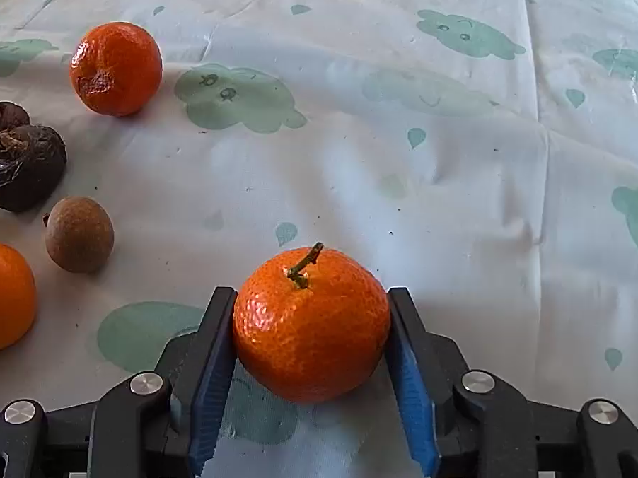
Tell me if the small orange @ 310,314 would slide into a 5 cm opening without touching the sides.
A: No
B: Yes

B

How much distance separates the camera from the tangerine @ 118,65?
A: 8 cm
B: 16 cm
C: 4 cm
D: 33 cm

B

Determine whether the small orange @ 310,314 or the dark wrinkled fruit @ 23,167 is closer to the camera.
A: the dark wrinkled fruit
B: the small orange

B

For the log: distance between the tangerine @ 118,65 and the small orange @ 310,314?
A: 4 cm
B: 7 cm
C: 13 cm

C

